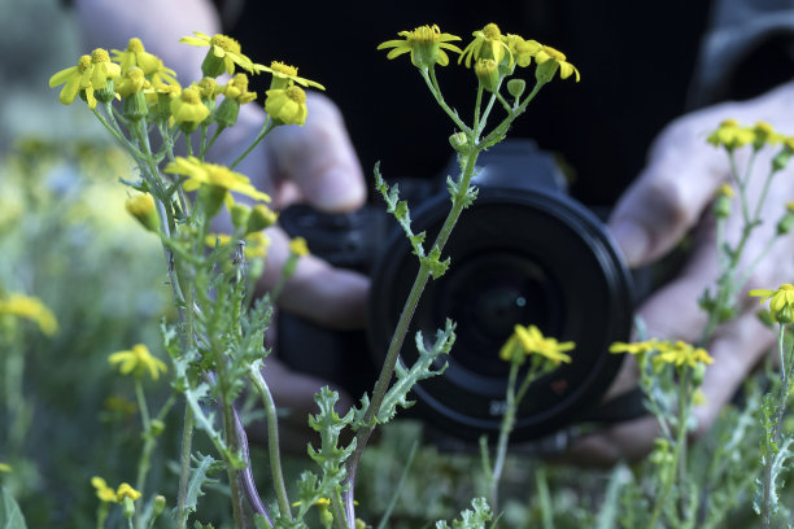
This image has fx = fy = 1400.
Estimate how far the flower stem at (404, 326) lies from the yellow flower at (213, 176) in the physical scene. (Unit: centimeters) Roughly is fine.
7 centimeters
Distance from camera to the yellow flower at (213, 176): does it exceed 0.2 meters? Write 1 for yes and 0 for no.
1
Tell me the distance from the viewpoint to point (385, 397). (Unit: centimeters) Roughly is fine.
36 centimeters
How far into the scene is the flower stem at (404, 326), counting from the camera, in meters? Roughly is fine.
0.35 meters
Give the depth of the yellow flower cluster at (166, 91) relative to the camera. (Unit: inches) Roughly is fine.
14 inches
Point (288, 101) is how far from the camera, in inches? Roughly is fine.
14 inches
